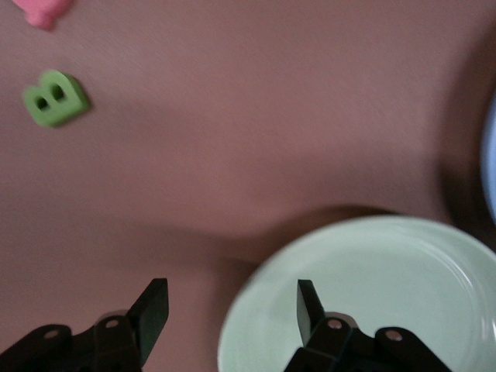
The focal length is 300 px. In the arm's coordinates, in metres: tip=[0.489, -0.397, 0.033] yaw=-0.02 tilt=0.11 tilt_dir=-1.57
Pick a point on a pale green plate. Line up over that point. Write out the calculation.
Pale green plate: pixel (414, 274)
Spot straight below the gripper: (235, 267)
Offset right in the image ≈ 0.120 m
Offset up in the image ≈ -0.006 m
Image right, in the arm's axes = (cos(yaw), sin(yaw)) = (cos(-0.02), sin(-0.02)) = (1.000, -0.020)
Image up, in the arm's axes = (-sin(yaw), cos(yaw)) = (0.020, 1.000)
Move = offset right · image right + offset up · image up = 0.120 · (1.000, -0.020) + (-0.006) · (0.020, 1.000) = (0.120, -0.008) m
New position = tip + move = (0.489, -0.397) + (0.120, -0.008) = (0.609, -0.405) m
Length of the move = √(0.120² + (-0.008)²) = 0.120 m
Lined up before the move (within 0.02 m)? 0.120 ≥ 0.02, so no
